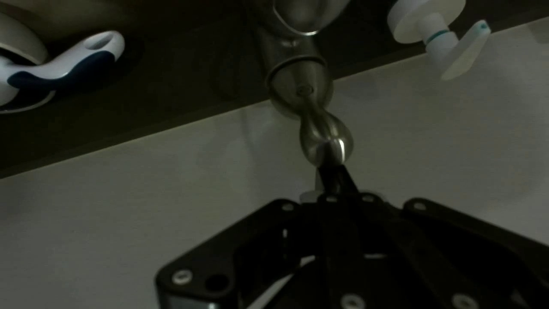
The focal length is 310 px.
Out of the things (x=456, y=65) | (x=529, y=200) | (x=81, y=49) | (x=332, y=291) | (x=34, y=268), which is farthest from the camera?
(x=34, y=268)

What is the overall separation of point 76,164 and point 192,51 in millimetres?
186

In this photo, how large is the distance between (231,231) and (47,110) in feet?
1.185

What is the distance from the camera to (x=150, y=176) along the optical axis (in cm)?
35.5

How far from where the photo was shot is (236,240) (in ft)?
0.329

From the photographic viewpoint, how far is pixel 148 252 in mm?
346

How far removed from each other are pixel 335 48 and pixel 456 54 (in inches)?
5.07

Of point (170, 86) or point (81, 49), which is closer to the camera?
point (81, 49)

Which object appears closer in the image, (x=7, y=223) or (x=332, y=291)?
(x=332, y=291)

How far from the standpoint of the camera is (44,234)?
1.172ft

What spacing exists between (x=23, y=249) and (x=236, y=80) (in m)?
0.307

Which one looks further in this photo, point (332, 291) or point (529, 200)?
point (529, 200)

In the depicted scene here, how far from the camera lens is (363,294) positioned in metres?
0.071

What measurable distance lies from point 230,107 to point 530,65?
0.324 meters

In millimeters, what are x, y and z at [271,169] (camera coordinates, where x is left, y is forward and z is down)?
(5, 345, 16)

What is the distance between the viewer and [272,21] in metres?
0.218

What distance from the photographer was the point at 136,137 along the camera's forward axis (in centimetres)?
35.9

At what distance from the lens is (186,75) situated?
353 millimetres

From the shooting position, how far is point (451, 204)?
32.5cm

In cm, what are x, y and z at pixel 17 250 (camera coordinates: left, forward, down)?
(29.3, 35.7, 10.8)

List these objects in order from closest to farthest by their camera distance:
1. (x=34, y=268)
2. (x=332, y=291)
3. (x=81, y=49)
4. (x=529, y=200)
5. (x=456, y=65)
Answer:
(x=332, y=291) → (x=456, y=65) → (x=81, y=49) → (x=529, y=200) → (x=34, y=268)

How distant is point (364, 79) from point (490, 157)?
15.4cm

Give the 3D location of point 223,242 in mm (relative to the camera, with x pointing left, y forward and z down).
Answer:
(17, 100, 28)
